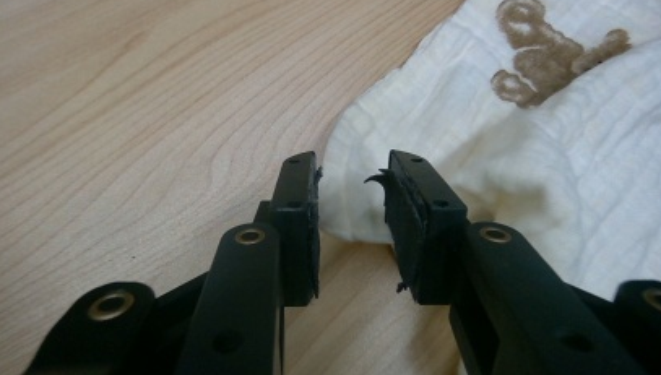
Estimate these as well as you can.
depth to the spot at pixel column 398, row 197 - 96 mm.
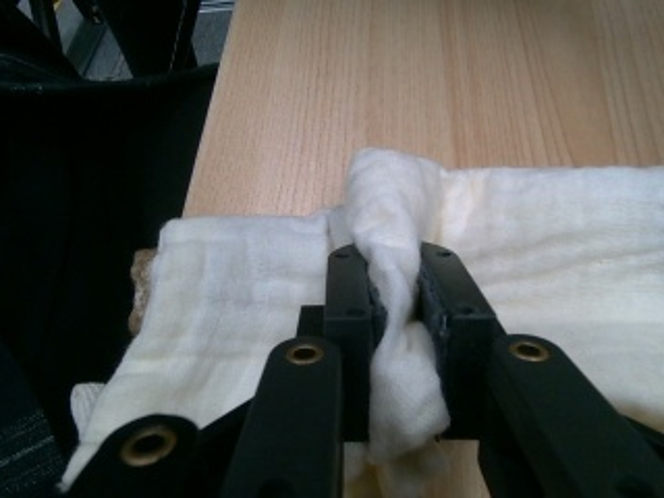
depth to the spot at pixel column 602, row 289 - 88 mm.
